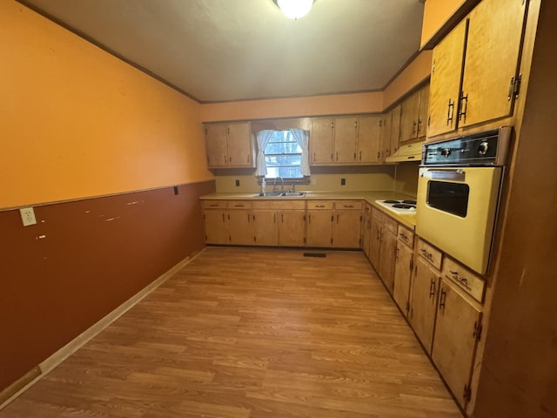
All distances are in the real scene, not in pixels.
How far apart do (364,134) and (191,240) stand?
3.21 m

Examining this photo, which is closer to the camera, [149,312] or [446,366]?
[446,366]

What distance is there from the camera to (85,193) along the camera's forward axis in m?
1.79

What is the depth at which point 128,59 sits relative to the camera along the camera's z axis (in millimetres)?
2172

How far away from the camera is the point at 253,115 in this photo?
11.8ft

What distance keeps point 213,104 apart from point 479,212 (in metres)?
3.78

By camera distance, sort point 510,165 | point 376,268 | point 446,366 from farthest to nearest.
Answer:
point 376,268, point 446,366, point 510,165

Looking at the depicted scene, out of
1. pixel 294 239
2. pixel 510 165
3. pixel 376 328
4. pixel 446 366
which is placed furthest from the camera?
pixel 294 239

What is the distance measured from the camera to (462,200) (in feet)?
3.80

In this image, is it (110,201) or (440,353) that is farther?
(110,201)

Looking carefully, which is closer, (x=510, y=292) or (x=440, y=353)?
(x=510, y=292)

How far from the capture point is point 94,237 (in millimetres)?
1855

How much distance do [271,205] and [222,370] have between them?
238 centimetres

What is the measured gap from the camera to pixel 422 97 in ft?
7.33

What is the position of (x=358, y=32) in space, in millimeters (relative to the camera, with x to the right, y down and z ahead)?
(684, -1514, 1859)

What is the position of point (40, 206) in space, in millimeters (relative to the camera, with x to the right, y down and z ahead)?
(-1621, -15, 1474)

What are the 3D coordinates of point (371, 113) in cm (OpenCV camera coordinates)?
(145, -149, 338)

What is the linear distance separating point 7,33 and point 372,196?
382 centimetres

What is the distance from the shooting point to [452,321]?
1.24m

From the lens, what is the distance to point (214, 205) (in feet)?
12.0

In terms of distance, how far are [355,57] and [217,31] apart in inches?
55.8

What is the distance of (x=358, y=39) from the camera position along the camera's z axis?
1.96 m

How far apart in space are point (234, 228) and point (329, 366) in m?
2.57
